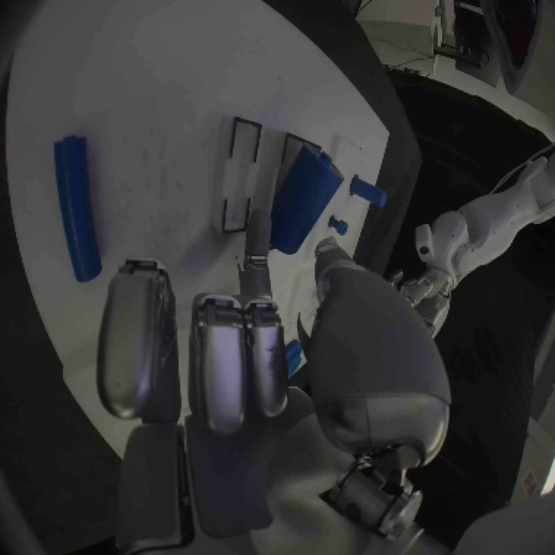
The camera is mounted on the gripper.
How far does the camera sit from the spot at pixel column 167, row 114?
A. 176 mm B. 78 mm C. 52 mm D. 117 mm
B. 78 mm
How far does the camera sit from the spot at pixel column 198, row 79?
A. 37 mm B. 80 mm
B. 80 mm
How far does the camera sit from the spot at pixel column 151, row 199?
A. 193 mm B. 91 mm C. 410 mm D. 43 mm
B. 91 mm
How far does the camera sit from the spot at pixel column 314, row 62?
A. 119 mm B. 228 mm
A. 119 mm
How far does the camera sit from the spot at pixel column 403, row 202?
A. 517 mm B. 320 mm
A. 517 mm
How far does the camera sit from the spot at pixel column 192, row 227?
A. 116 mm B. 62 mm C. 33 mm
A. 116 mm
